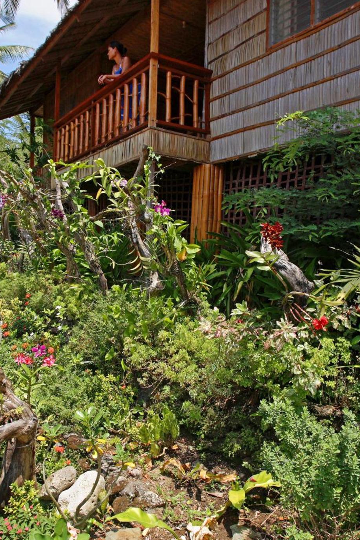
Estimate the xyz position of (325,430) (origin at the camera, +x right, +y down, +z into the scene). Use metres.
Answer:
(0.71, 0.78, 2.46)

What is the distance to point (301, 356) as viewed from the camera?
3.04m

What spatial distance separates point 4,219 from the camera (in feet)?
26.5

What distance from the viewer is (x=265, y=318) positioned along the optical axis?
12.7ft

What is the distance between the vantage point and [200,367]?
372 centimetres

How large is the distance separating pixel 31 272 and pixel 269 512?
5040 millimetres

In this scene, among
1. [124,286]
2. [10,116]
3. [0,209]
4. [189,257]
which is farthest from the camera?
[10,116]

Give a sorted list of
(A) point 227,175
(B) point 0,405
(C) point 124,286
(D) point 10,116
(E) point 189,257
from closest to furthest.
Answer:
(B) point 0,405, (E) point 189,257, (C) point 124,286, (A) point 227,175, (D) point 10,116

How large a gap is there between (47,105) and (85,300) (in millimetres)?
10410

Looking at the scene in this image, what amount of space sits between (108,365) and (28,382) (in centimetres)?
90

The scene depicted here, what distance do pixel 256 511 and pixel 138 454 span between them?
904 mm

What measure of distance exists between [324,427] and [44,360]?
6.62ft

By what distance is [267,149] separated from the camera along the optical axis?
5.63 m

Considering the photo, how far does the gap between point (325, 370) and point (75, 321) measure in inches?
127

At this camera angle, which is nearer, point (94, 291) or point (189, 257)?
point (189, 257)

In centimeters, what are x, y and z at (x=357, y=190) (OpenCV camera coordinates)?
(151, -68, 412)

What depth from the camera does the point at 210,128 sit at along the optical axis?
6.49 m

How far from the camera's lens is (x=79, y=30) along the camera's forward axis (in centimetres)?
888

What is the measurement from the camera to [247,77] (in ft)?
19.5

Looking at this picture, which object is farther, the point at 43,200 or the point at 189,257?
the point at 43,200

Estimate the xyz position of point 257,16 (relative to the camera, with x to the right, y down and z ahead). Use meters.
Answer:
(0.98, -3.20, 5.81)

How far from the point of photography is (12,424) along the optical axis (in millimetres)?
2709
